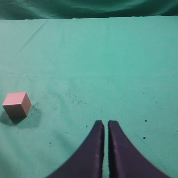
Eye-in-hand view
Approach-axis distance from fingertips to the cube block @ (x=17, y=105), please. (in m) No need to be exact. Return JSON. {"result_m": 0.16}
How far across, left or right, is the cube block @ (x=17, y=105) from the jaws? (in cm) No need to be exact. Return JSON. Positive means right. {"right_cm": -14}
